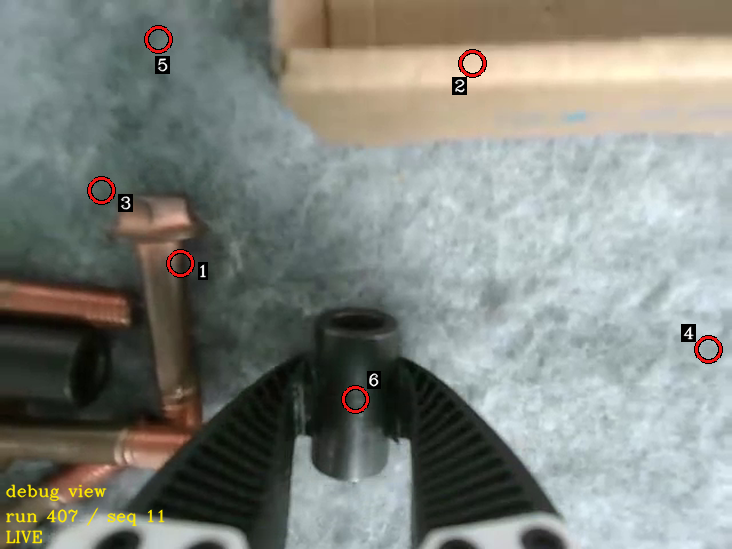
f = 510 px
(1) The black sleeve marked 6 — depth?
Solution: 106mm
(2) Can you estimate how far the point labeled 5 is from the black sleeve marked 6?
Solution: 91mm
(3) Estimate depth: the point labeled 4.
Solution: 121mm
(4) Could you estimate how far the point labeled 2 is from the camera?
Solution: 66mm
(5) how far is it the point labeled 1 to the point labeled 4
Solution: 123mm
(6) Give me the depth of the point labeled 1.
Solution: 115mm
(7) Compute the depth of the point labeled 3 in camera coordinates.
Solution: 121mm
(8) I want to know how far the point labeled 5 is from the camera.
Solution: 116mm
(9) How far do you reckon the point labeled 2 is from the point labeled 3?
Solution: 95mm
